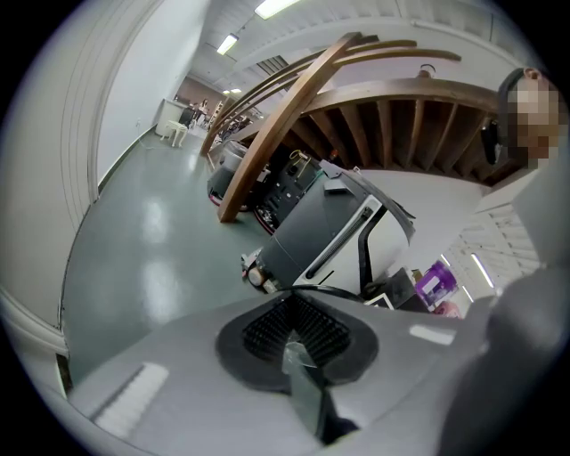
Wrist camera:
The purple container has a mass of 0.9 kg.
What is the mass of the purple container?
The purple container has a mass of 0.9 kg.
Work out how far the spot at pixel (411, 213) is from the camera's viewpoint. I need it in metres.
Relative to the camera, the spot at pixel (411, 213) sits at a depth of 1.36 m.
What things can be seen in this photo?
There is a wooden staircase, a grey and white appliance-like object, a purple container, a white stool, ceiling lights and part of a person.
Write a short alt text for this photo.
A fisheye view of an indoor space with a shiny floor and a curved wooden staircase.
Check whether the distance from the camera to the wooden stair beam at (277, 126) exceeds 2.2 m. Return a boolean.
false
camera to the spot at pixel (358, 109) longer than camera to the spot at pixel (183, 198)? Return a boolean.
false
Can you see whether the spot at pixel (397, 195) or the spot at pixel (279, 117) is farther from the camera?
Measured from the camera, the farther of the spot at pixel (397, 195) and the spot at pixel (279, 117) is the spot at pixel (397, 195).
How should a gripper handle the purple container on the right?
Grip it gently by its sides.
